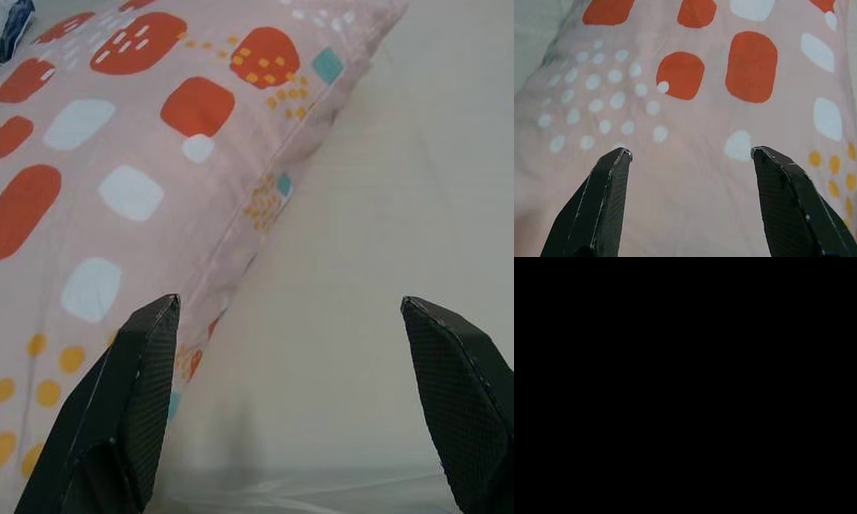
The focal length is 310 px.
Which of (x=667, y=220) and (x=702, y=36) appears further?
(x=702, y=36)

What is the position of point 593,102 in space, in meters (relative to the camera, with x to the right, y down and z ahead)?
(-0.079, -0.022, 0.258)

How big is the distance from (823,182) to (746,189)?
0.218ft

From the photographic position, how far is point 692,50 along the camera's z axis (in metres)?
0.278

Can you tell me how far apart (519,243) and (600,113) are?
11.5 cm

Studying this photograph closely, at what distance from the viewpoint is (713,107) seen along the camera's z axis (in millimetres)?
257

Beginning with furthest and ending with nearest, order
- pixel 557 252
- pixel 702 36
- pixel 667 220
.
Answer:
pixel 702 36 > pixel 667 220 > pixel 557 252

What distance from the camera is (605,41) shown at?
11.34 inches

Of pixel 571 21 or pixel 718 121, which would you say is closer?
pixel 718 121

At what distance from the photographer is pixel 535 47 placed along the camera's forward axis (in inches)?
18.25

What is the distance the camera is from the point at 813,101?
0.273 m

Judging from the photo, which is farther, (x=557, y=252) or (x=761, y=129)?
(x=761, y=129)

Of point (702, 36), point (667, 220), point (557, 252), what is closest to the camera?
point (557, 252)

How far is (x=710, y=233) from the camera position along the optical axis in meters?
0.222

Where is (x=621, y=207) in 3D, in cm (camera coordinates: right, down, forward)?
(-2.1, 2.6, 9.9)

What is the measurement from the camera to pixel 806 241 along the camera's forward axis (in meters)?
0.074

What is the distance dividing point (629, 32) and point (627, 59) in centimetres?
3.3

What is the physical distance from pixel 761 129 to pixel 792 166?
16.1 centimetres

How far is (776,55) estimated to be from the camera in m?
0.281

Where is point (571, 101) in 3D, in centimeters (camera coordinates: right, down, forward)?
(-9.8, -2.3, 25.9)

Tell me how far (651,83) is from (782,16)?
0.485 feet

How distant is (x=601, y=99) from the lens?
25.9cm

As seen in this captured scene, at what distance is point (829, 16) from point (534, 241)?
0.348 m
